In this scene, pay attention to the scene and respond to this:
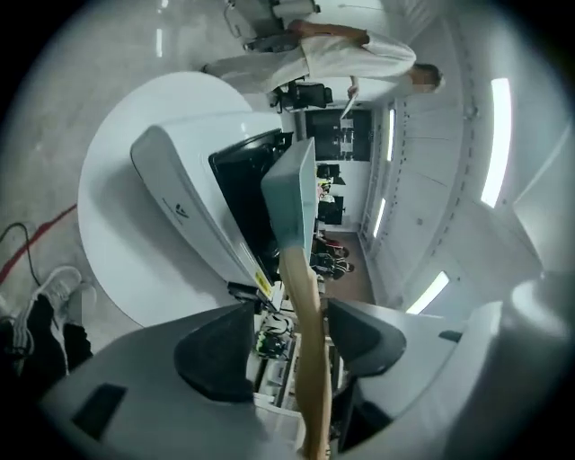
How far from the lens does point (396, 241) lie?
2962mm

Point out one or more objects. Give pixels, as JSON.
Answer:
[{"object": "pan", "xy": [292, 202]}]

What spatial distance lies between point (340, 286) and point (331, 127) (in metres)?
5.084

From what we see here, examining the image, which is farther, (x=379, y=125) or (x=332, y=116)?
(x=332, y=116)

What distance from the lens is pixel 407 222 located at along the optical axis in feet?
8.232

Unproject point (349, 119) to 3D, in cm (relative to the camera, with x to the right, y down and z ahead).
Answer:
(192.9, -373.3, 343.5)

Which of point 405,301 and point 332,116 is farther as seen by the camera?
point 332,116

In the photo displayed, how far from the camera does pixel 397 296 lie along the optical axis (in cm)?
227.6

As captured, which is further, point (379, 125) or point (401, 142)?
point (379, 125)

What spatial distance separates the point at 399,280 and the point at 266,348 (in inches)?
125.30

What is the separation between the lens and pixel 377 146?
3.338 meters

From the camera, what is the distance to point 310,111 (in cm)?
357.0

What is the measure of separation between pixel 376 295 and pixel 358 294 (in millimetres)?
534

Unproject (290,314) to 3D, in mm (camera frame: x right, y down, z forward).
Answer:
(14, 1685, 2564)

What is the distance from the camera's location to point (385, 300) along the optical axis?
2.999 meters

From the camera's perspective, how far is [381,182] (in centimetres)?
356.4

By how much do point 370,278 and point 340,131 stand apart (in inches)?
191.28

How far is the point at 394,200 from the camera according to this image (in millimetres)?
3058
